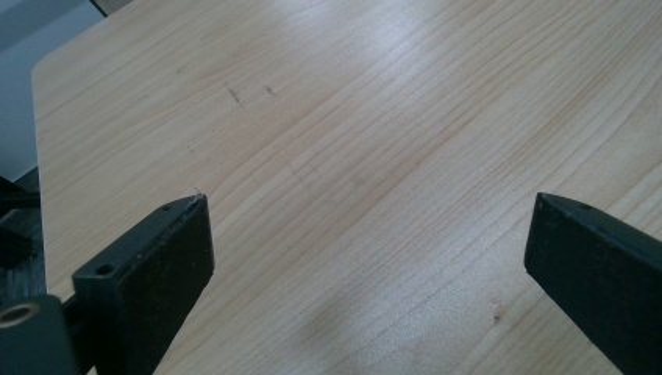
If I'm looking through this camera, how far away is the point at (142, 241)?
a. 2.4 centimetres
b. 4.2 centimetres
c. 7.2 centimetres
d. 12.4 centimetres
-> c.
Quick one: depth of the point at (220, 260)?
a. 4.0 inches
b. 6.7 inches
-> b.
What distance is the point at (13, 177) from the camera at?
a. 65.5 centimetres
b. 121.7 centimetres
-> b.
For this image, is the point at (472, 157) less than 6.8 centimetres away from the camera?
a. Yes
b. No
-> b.
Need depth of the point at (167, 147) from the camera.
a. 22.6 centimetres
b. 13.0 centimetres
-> a.
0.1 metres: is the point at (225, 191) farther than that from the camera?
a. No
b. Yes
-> b.
